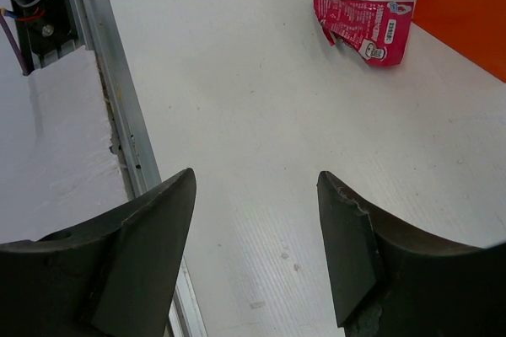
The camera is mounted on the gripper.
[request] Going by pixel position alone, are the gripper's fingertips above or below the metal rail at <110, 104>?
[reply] below
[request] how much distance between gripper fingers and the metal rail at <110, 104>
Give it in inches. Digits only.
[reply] 13.6
